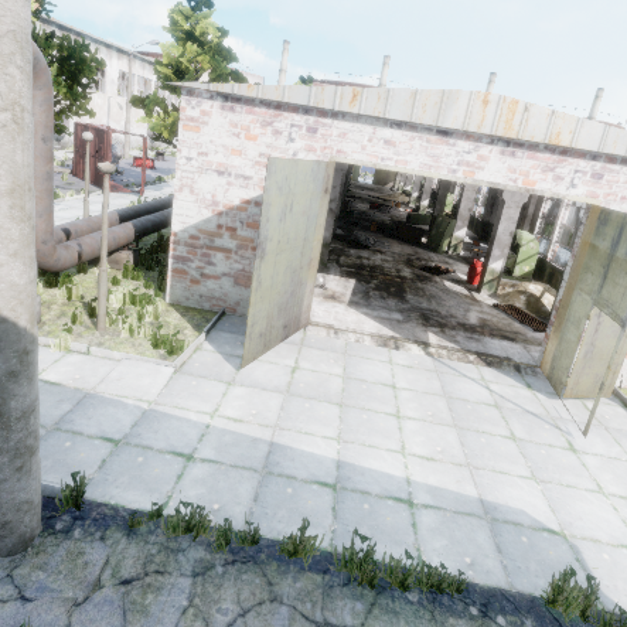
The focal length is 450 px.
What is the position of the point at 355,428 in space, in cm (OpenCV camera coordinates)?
(68, 181, 761)

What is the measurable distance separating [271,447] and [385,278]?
10.1 m

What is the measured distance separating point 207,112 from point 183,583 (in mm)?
8478

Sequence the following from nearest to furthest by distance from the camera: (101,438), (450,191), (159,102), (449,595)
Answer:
(449,595) → (101,438) → (159,102) → (450,191)

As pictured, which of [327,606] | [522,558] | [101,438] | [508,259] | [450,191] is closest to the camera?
[327,606]

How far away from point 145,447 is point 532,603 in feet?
16.3

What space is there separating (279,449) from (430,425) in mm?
2783

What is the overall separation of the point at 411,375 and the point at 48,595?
22.7 ft

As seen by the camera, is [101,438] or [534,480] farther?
[534,480]

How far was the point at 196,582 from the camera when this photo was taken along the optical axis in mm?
4810

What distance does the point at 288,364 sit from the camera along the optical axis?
30.2 ft

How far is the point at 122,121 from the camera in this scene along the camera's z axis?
45.9 m

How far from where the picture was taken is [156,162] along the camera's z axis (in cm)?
4130

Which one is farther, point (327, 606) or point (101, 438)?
point (101, 438)

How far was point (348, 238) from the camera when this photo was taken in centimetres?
2074

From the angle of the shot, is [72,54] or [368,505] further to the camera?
[72,54]

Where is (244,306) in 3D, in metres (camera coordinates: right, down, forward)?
(-1.68, -0.22, 10.95)

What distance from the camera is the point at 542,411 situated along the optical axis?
9119 millimetres

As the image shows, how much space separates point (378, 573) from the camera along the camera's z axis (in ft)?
16.2

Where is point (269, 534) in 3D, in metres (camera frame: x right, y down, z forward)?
(-0.50, 2.47, 5.47)

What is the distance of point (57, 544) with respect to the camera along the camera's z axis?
487cm

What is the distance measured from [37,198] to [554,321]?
11164 mm

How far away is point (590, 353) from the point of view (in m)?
9.13
